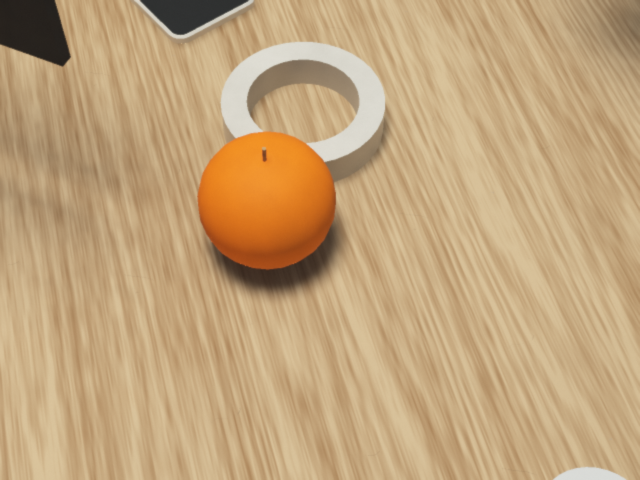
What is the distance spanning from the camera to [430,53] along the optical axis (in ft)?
2.331

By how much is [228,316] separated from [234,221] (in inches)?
2.61

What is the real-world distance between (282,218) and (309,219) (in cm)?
1.7

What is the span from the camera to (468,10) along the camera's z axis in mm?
737

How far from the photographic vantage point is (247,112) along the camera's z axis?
644mm

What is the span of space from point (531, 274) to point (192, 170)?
0.759ft

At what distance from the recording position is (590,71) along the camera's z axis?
2.302ft

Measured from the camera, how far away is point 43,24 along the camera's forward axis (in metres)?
0.496

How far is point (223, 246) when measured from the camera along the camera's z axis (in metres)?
0.567

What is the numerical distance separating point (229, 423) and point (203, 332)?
0.061 m

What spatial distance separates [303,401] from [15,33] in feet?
0.838

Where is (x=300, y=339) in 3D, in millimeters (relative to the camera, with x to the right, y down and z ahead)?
(-12, 59, 575)

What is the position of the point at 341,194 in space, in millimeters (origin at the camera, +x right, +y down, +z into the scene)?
(14, -30, 636)

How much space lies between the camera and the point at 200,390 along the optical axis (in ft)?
1.823

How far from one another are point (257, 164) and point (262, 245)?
0.046 m

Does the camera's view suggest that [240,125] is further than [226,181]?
Yes

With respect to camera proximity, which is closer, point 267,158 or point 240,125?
point 267,158

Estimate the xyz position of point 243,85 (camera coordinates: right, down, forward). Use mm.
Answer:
(-52, -105, 658)

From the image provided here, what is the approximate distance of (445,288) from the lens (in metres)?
0.596

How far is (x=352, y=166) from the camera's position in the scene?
0.639 meters
